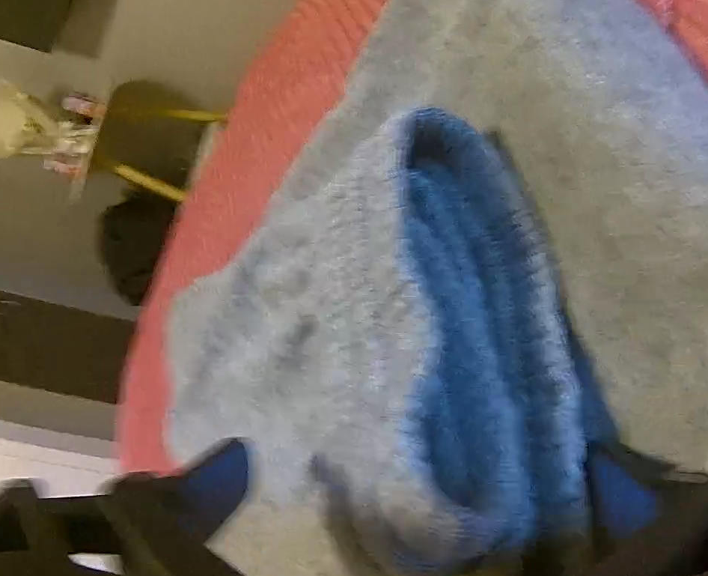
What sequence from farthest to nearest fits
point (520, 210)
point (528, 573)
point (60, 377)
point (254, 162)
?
point (60, 377) > point (254, 162) > point (520, 210) > point (528, 573)

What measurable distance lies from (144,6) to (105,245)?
89.3 centimetres

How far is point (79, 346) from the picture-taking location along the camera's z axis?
275.2 cm

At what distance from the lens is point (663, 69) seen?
12.6cm

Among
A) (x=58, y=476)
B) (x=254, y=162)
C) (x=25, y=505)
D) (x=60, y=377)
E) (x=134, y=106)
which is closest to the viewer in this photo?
(x=25, y=505)

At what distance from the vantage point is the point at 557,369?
0.118 m

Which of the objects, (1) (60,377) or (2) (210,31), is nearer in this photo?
(2) (210,31)

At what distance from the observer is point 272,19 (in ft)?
5.776

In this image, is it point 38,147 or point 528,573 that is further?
point 38,147

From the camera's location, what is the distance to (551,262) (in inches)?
5.12

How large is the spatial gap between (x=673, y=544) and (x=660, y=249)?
0.249 ft

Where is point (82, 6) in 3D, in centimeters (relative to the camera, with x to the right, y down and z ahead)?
(-95.1, -96.9, 159.4)

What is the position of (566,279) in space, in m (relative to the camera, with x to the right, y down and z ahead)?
(0.052, -0.003, 0.130)

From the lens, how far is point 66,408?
3008 millimetres

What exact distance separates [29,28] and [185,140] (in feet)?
2.466

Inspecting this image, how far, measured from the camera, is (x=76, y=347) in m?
2.758

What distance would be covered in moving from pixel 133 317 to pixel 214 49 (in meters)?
1.467

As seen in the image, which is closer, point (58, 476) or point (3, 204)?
point (58, 476)

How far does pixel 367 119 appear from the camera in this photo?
250mm

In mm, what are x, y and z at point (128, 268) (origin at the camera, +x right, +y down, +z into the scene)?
(-835, -80, 1957)

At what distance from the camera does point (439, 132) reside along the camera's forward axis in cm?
14.2

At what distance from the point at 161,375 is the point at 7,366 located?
2.727 m

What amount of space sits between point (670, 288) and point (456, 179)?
61 mm
